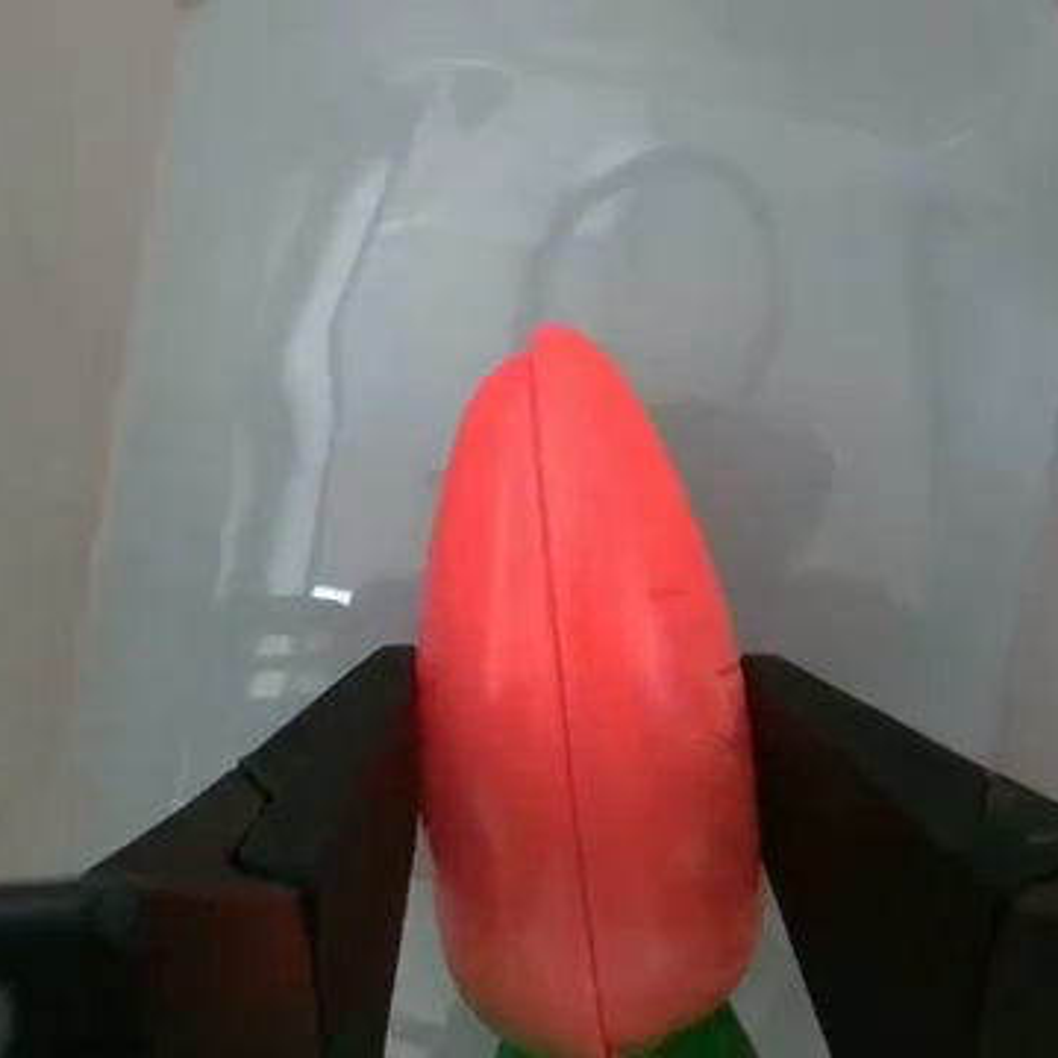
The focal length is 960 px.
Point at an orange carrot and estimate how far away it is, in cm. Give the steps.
Position in the image: (577, 706)
Endpoints: (420, 706), (742, 683)
Size in the image = √((742 - 420)² + (706 - 683)²) = 323 px
True size ≈ 3.2 cm
Distance = focal length · true size / size in the image = 960 · 3.2 / 323 = 9.5 cm
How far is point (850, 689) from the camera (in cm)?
12.6
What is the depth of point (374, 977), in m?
0.081
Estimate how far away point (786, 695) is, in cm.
9.5
